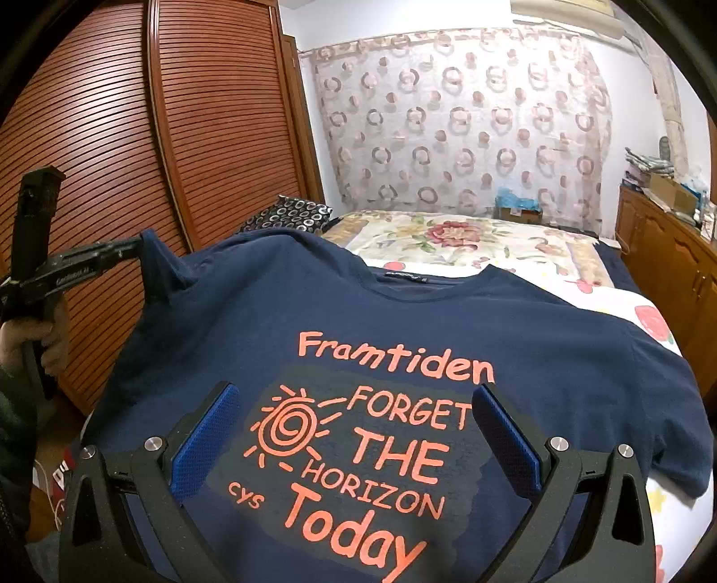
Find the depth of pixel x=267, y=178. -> 1.084 meters
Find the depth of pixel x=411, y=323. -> 0.300 meters
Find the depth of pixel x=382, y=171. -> 1.991 meters
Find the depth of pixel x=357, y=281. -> 0.382 meters
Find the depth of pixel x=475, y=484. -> 0.149 meters
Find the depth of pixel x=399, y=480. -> 0.165 meters
